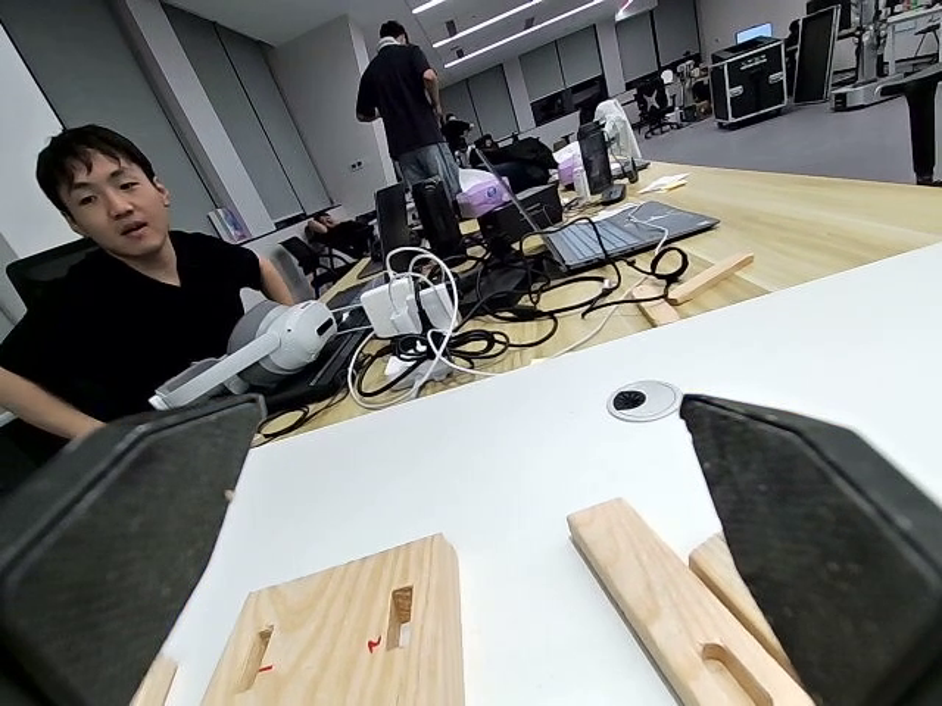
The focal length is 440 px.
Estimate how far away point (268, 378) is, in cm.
65.1
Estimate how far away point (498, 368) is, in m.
0.53
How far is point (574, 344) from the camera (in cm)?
51.1
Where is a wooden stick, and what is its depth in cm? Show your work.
Pixel: (711, 661)
Opposite edges: (648, 650), (708, 593)
Size in the image = √((708 - 648)² + (650 - 593)²) = 83 px
Real size ≈ 3.7 cm
Depth = focal length × real size / size in the image = 440 × 3.7 / 83 = 19.6 cm
